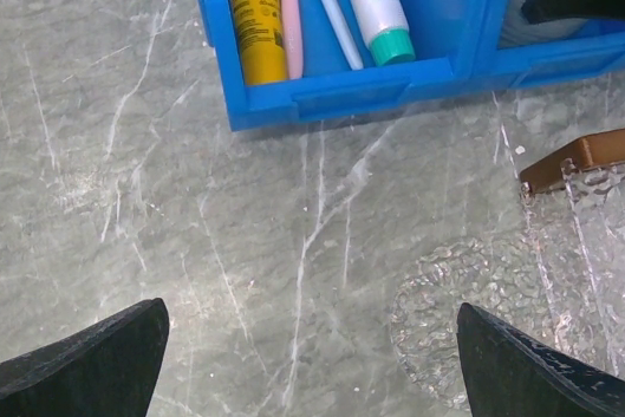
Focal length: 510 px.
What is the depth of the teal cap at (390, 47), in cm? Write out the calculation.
True span ≈ 2.8 cm
Opposite edges: (370, 50), (412, 44)
Span in the image = √((412 - 370)² + (50 - 44)²) = 42 px
Depth = focal length · true span / span in the image = 510 · 2.8 / 42 = 34.0 cm
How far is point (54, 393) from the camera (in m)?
0.091
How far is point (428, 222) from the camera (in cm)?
35.9
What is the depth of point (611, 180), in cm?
30.7
